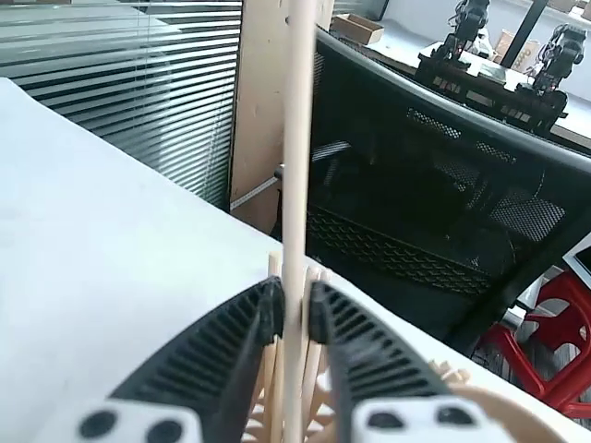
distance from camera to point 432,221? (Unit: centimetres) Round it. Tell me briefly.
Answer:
Close to 62 cm.
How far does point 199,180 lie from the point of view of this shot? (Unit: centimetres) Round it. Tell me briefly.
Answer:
Roughly 126 cm from the viewpoint.
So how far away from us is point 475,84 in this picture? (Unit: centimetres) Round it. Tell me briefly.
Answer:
Somewhere near 104 cm.
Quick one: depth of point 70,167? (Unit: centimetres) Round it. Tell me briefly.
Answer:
Roughly 48 cm from the viewpoint.
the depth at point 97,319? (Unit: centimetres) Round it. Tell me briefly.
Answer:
Approximately 35 cm.
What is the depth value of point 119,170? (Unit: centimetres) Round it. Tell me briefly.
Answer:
51 cm from the camera.
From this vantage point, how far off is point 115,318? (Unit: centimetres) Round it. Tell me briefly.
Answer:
Around 35 cm.
